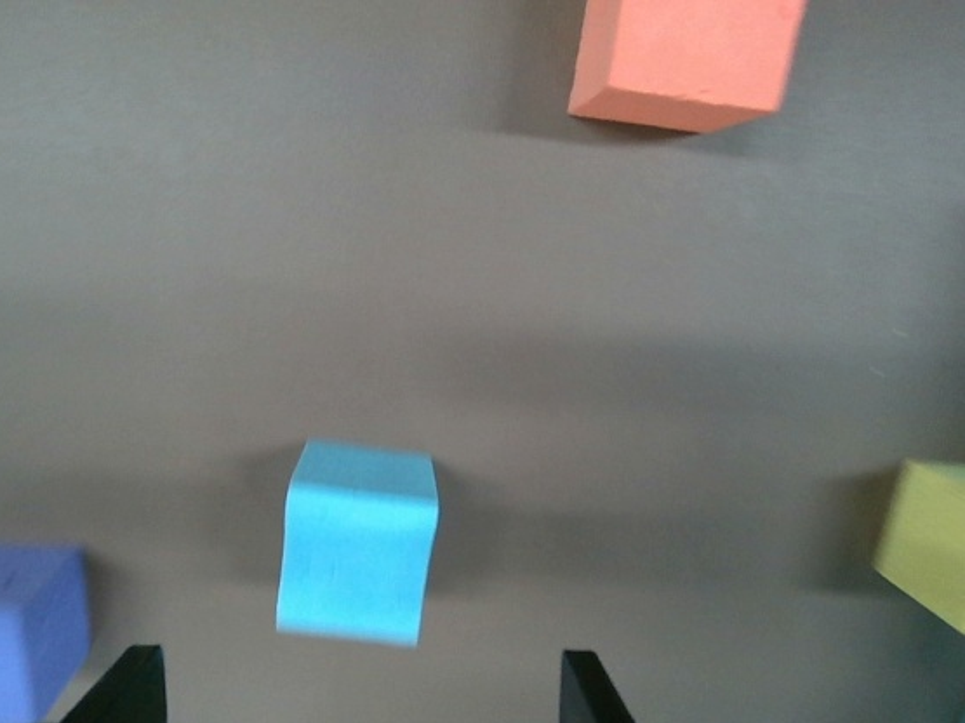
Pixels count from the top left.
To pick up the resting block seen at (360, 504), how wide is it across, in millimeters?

58 millimeters

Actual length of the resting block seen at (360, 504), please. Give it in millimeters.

82 millimeters

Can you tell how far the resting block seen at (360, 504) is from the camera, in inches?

10.4 inches

